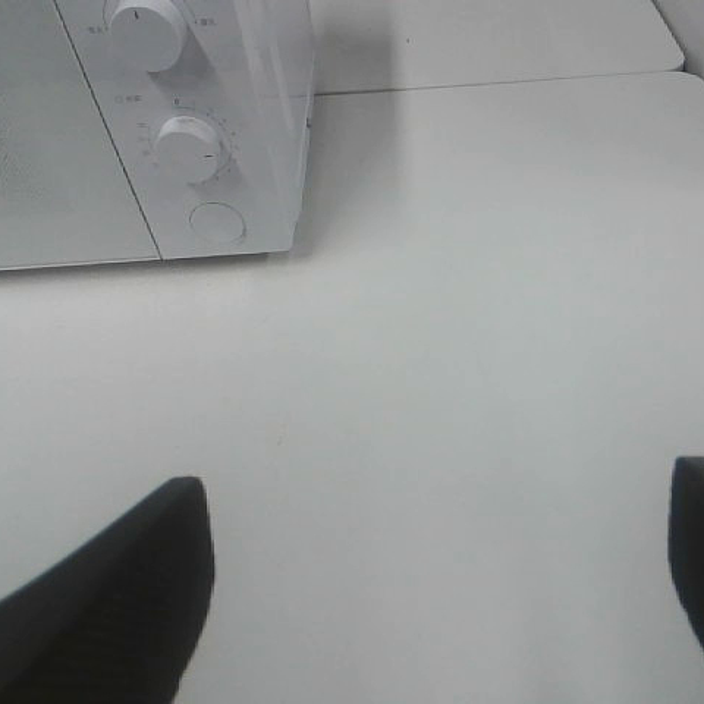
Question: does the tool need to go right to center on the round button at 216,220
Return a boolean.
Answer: False

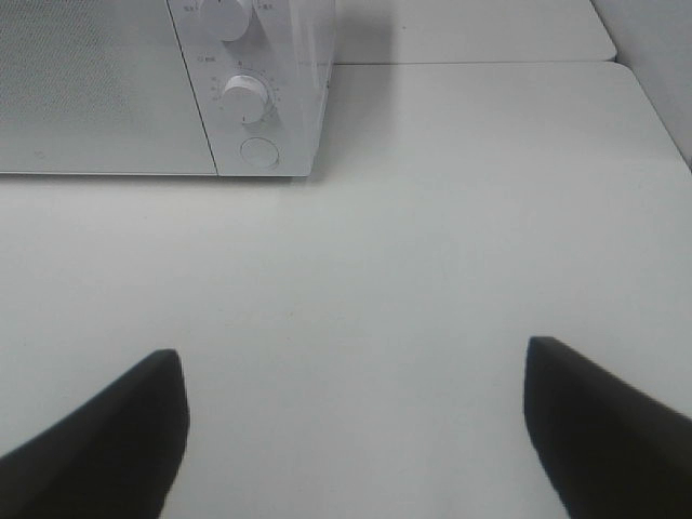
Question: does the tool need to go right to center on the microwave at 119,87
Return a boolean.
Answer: False

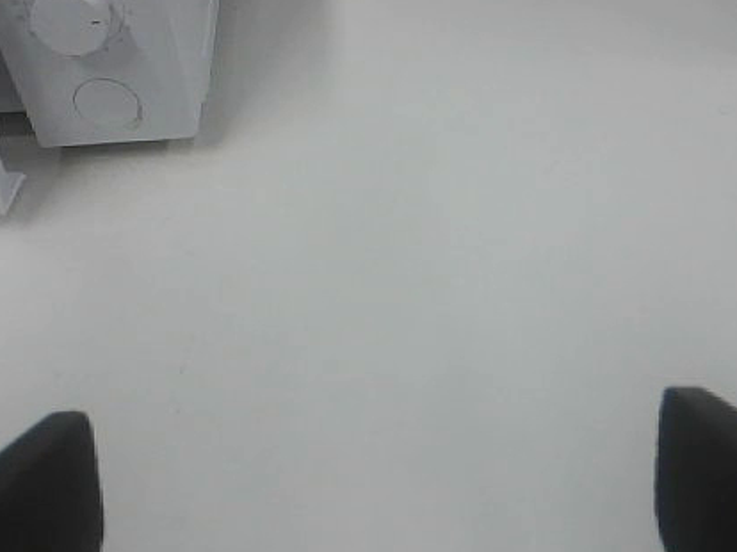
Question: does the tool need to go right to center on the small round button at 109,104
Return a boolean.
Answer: False

